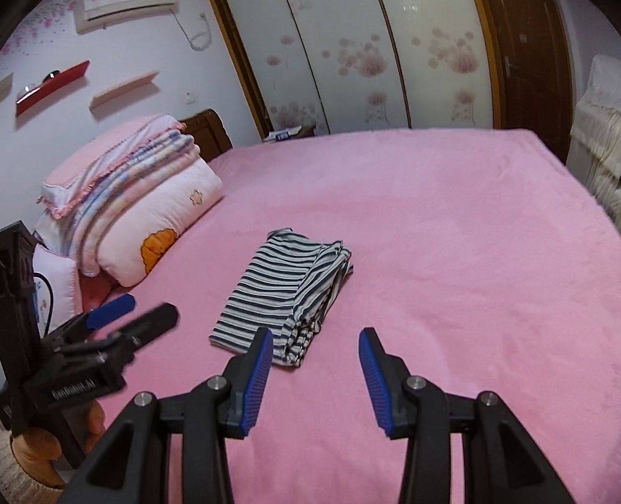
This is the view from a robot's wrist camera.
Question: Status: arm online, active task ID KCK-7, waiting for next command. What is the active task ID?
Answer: KCK-7

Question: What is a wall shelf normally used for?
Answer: It is used for holding or displaying small items.

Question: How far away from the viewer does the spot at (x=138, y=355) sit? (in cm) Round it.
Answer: 50 cm from the camera.

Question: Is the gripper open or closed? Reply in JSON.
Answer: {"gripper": "open"}

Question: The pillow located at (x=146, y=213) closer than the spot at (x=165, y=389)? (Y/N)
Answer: N

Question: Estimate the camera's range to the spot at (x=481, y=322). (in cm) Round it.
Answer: Close to 34 cm.

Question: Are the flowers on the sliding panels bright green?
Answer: No, the flowers on the panels are a faded pinkish colour.

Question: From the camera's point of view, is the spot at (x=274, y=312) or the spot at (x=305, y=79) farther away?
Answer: The spot at (x=305, y=79), it's more distant.

